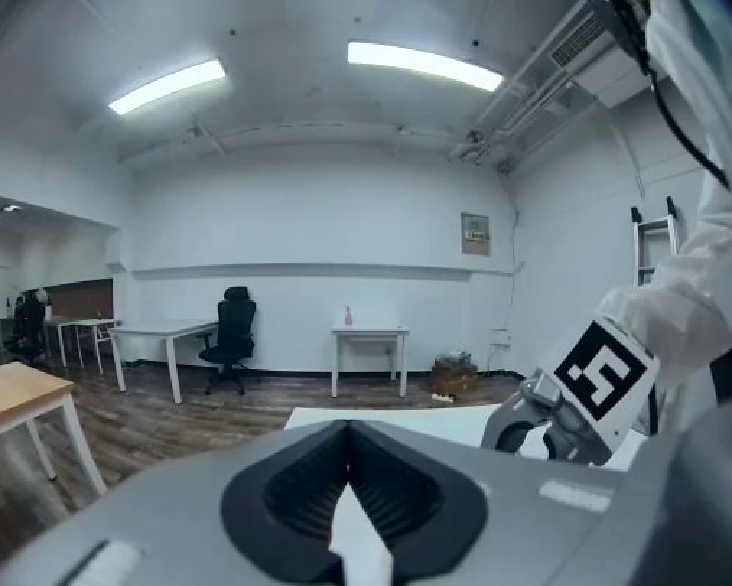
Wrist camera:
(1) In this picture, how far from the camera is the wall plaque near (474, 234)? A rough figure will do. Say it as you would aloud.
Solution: two hundred fifty-one centimetres
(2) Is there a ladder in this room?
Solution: Yes, a ladder is standing by the wall on the right.
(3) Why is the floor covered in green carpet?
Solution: It isn't; it's brown wood-look flooring.
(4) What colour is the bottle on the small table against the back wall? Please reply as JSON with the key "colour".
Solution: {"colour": "pink"}
